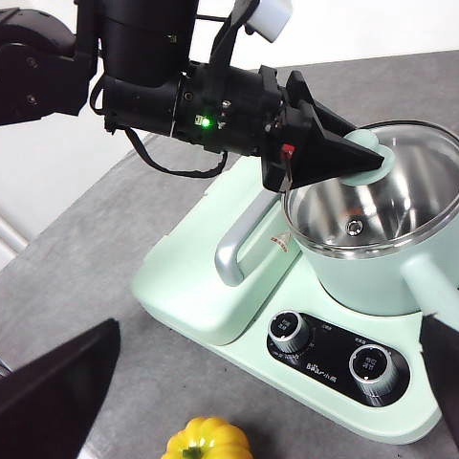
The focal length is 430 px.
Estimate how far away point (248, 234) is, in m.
0.42
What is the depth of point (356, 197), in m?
0.37
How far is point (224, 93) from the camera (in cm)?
29.8
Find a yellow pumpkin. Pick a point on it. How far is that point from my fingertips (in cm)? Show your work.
Where the fingertips would meet: at (273, 331), depth ≈ 12.3 cm
Yellow pumpkin: at (207, 437), depth ≈ 36.5 cm
Ahead = object depth − fingertip depth = 36.5 − 12.3 = 24.2 cm
Right of the fingertips ≈ -5.3 cm
Down from the fingertips ≈ 14.7 cm
Straight-line distance = √(ahead² + right² + down²) = √(24.2² + (-5.3)² + 14.7²) = 28.8 cm
